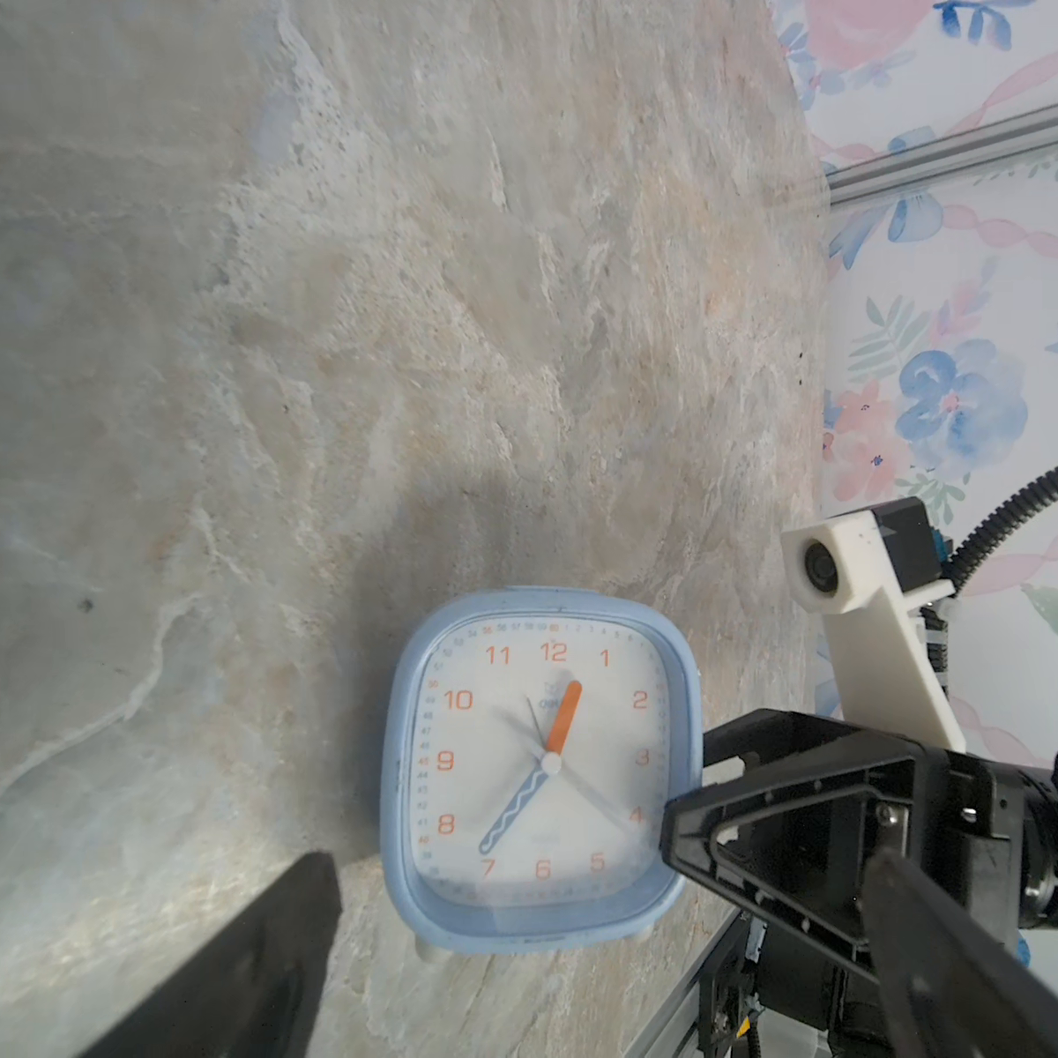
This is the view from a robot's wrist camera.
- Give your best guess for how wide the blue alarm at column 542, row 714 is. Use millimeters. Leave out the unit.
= 90
